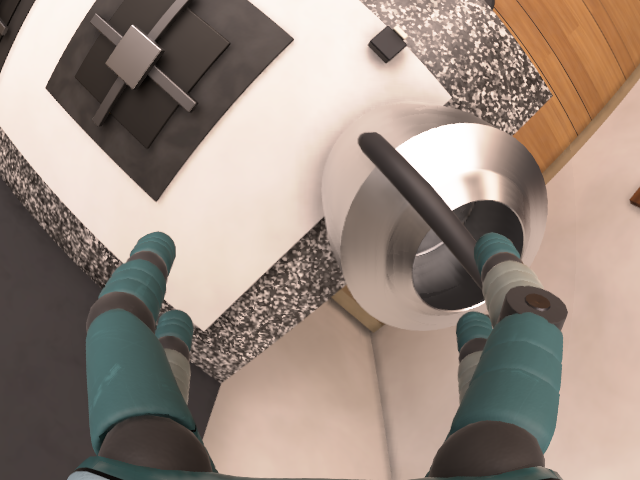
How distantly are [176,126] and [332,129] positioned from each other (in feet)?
0.647

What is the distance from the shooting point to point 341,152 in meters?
0.316

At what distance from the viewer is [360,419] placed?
95.4 centimetres

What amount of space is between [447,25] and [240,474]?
2.708 feet

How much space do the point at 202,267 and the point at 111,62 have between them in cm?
31.1

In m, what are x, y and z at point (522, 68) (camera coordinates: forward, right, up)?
(0.340, 0.274, 0.232)

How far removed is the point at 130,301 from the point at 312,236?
1.227ft

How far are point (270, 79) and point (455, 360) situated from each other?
1.033 meters

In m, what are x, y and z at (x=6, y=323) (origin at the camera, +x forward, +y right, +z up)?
(0.298, -0.443, -0.118)

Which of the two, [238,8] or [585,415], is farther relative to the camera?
[585,415]

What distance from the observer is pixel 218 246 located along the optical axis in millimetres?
437

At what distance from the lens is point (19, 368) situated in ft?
0.917

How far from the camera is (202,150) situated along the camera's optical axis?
38.5 centimetres

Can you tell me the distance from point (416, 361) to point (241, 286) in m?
0.929

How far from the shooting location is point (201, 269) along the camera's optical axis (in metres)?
0.452

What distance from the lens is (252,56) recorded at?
0.336 metres

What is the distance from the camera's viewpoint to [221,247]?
437 millimetres

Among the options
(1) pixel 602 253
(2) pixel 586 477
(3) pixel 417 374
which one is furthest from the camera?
(3) pixel 417 374

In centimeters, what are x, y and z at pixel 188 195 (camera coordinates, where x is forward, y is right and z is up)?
(40.9, -17.5, 5.9)

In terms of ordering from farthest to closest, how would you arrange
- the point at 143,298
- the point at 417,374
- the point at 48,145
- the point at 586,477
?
1. the point at 417,374
2. the point at 586,477
3. the point at 48,145
4. the point at 143,298

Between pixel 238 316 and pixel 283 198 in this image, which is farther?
pixel 238 316

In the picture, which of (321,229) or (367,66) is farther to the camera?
(321,229)

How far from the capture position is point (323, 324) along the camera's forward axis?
1.243 metres
